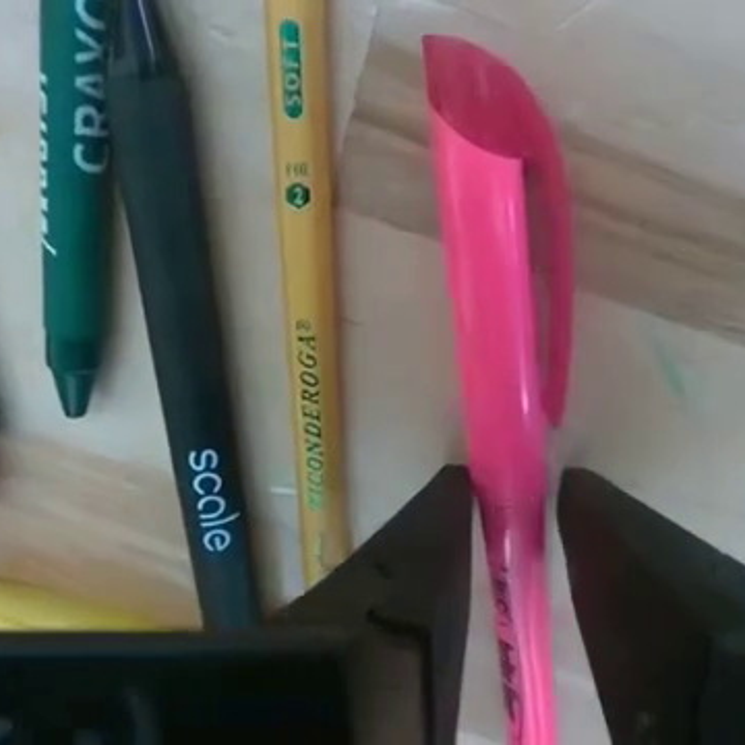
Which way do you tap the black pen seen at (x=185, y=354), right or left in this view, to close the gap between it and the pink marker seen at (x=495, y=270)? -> Right.
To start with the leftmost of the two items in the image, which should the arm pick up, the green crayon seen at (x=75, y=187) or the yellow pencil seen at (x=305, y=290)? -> The green crayon.
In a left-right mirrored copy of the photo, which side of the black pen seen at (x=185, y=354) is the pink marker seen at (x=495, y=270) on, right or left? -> Left.
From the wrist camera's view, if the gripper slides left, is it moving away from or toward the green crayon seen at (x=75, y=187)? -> Toward.
